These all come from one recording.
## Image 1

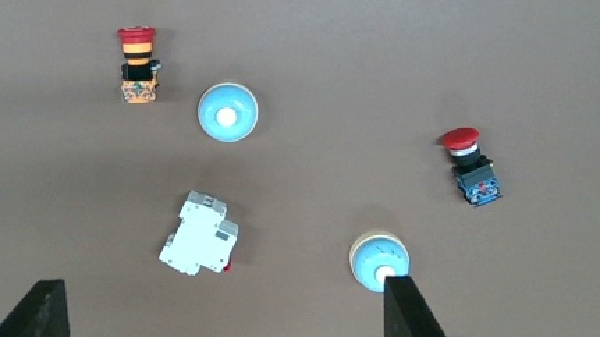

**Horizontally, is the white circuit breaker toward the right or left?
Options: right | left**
left

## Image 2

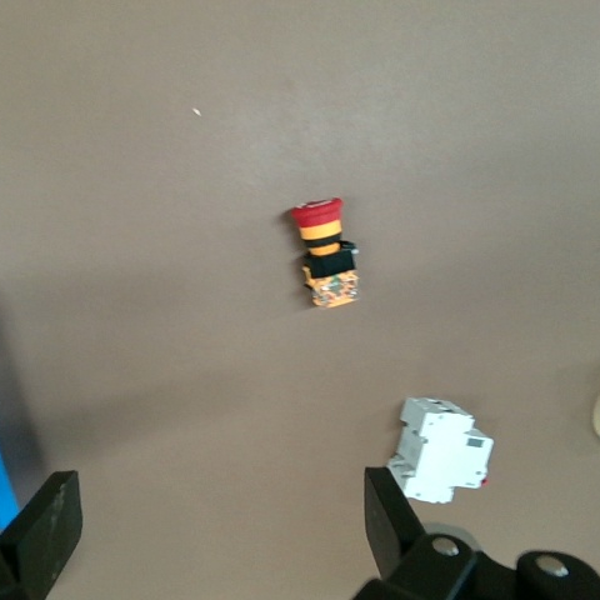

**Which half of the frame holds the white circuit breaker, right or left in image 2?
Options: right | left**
right

